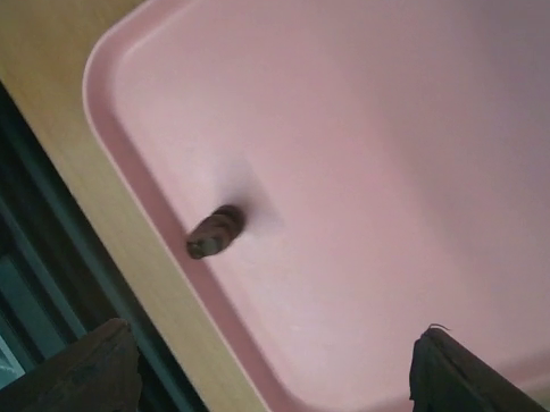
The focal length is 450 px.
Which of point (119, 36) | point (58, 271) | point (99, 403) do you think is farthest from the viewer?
point (58, 271)

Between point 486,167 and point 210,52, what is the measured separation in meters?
0.126

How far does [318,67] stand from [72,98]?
0.397 feet

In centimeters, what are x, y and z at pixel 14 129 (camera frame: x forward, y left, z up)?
(23.0, 13.7, 4.0)

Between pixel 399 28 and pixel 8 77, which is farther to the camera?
pixel 8 77

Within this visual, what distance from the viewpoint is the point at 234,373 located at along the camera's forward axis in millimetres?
238

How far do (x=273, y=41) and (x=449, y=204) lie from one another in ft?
0.333

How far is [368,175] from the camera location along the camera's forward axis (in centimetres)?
19.2

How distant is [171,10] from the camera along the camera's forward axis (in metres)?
0.188

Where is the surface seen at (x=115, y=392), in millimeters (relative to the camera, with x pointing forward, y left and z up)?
(82, 29, -34)

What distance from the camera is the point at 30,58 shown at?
21.3 cm

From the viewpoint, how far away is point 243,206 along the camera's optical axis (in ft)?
0.682

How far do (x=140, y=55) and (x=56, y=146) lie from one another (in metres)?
0.068

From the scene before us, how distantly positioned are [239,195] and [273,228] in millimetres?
22

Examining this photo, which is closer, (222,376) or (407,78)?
(407,78)

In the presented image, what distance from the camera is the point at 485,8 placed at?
166 mm

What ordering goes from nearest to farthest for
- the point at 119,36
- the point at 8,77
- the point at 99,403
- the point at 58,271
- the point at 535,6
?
the point at 99,403 → the point at 535,6 → the point at 119,36 → the point at 8,77 → the point at 58,271

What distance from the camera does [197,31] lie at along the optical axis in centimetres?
19.0

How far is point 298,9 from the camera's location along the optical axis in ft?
0.590

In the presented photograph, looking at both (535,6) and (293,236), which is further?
(293,236)

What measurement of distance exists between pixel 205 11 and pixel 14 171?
0.137 metres

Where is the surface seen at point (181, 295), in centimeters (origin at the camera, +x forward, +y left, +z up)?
(23.2, 4.9, -4.6)

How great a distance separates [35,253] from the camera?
0.246 m
